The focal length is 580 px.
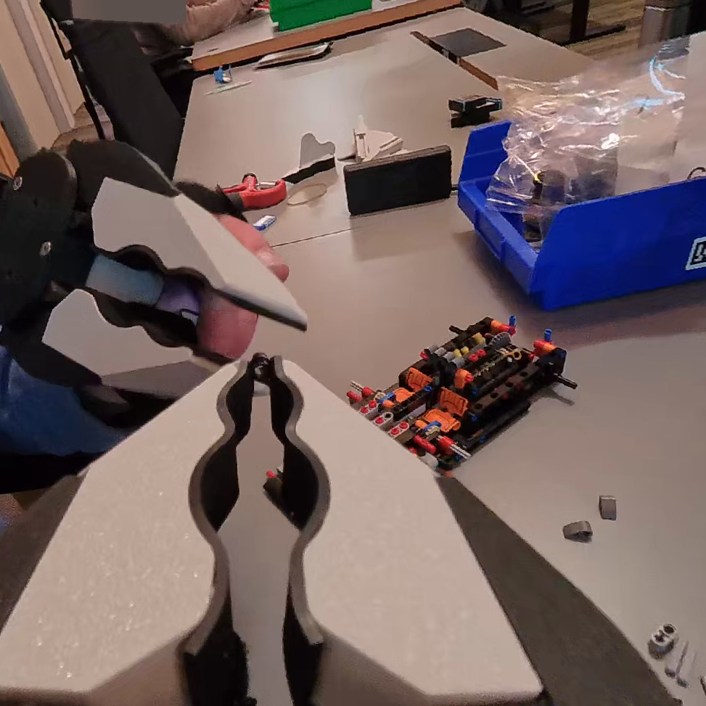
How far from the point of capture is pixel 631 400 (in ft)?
1.524

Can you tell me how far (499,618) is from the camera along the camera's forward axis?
73 millimetres

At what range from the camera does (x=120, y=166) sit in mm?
209

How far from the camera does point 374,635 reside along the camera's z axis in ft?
0.221

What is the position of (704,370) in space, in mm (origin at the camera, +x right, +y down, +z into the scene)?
(249, 18, 481)

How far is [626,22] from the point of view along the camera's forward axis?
14.160 ft

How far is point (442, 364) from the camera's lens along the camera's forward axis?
44.0cm

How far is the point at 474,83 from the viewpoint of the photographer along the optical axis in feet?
3.893

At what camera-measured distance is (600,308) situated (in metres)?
0.559

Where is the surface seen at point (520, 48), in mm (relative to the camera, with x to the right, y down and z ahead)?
(306, -594, 1320)

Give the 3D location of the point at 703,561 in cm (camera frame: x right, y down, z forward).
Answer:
(19.0, 12.0, 35.4)

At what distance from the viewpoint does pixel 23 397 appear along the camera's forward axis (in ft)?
1.218
